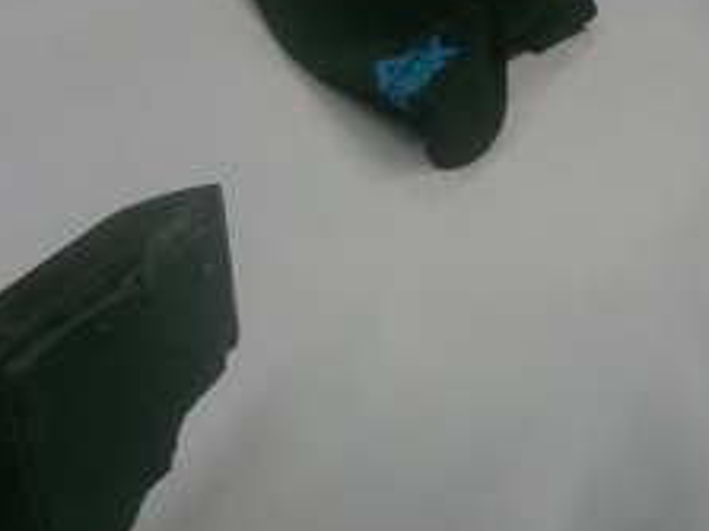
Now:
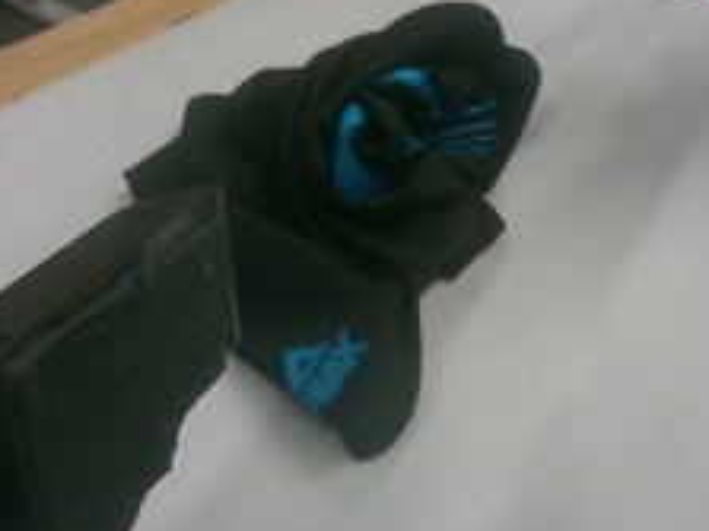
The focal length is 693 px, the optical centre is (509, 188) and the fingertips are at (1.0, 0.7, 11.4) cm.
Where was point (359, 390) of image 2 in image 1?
[445, 96]
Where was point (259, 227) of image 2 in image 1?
out of view
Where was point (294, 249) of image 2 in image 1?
out of view
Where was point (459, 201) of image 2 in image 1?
out of view
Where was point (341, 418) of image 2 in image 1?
[426, 126]
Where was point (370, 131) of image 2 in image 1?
out of view
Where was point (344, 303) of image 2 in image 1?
[437, 16]
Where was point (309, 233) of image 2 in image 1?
out of view
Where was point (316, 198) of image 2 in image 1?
out of view
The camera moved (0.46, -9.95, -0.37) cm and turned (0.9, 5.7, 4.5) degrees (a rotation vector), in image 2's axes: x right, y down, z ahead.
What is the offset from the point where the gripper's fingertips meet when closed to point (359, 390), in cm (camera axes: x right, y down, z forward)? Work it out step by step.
Match in image 1: (445, 96)
Lens distortion: small
Without the rotation = (445, 96) rotated by (-0.9, -5.7, -4.5) degrees = (368, 114)
Parallax in y = 114 - 390 = -276 px
Pixels from centre = 114 - 188 = -74 px
Depth = (focal length × move down - pixels from centre × move ahead) / parallax = (693 × (-9.95) - (-74) × (-0.37)) / (-276) = (-6895.35 - 27.38) / (-276) = -6922.73 / (-276) = 25.1 cm
Right of the camera = (x - centre x) × depth / focal length = (359 - 509) × 25.1 / 693 = -5.4 cm
Down from the camera = (y - centre y) × depth / focal length = (390 - 188) × 25.1 / 693 = 7.3 cm
From the fingertips = (right, down, depth) - fingertips = (-5.4, 7.3, 25.1) - (1.0, 0.7, 11.4) = (-6.4, 6.6, 13.7) cm
Between the fingers? no
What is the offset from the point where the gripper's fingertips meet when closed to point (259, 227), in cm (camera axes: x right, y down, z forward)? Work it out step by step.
Match in image 1: out of view, so can't triangulate
Depth by eye ≈ 27.3 cm
Right of the camera = (x - centre x) × depth / focal length = (259 - 509) × 27.3 / 693 = -9.8 cm
Down from the camera = (y - centre y) × depth / focal length = (227 - 188) × 27.3 / 693 = 1.5 cm
From the fingertips = (right, down, depth) - fingertips = (-9.8, 1.5, 27.3) - (1.0, 0.7, 11.4) = (-10.8, 0.8, 15.9) cm
Between the fingers? no
